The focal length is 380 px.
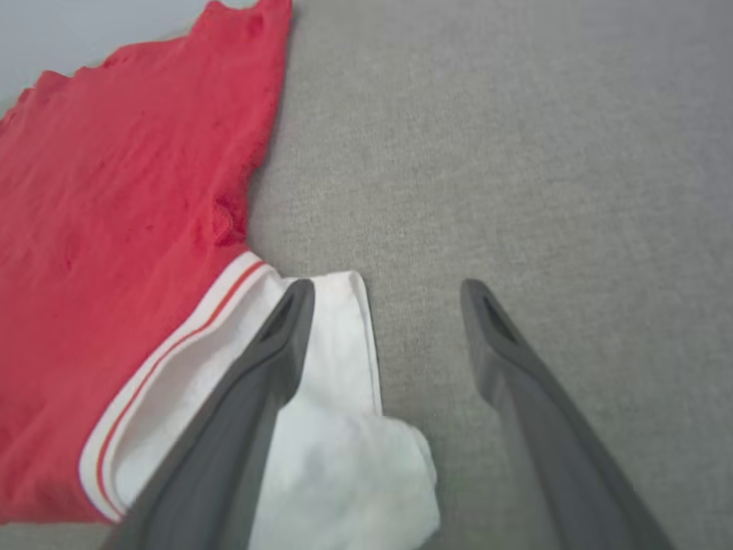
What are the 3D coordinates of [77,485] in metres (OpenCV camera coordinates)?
(-0.122, 0.089, 0.160)

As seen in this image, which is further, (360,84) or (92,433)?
(360,84)

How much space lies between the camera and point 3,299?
0.784 feet

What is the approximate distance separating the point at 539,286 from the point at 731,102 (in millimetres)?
138

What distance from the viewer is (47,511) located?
0.17 m

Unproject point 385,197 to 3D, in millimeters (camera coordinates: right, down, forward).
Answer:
(10, -40, 193)

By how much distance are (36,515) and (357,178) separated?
0.22m

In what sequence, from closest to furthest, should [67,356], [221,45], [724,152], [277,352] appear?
1. [277,352]
2. [724,152]
3. [67,356]
4. [221,45]

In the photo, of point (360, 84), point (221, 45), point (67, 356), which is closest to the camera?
point (67, 356)

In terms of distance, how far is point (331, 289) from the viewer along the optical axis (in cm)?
17.6

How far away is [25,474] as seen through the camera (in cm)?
17.7

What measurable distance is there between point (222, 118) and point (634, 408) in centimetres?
28.0

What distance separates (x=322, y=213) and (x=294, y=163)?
0.141ft

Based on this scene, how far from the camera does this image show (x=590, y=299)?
0.15 m

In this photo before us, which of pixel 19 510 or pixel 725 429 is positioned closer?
pixel 725 429

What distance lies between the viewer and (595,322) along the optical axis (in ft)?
0.47

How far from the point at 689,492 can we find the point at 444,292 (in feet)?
0.35

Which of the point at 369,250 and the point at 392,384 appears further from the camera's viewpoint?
the point at 369,250

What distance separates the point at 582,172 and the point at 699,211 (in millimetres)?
50

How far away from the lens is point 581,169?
173mm

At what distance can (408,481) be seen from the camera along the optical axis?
13.2cm

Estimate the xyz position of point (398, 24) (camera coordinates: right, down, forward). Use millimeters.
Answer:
(23, -179, 264)

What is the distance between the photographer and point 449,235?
0.580 ft
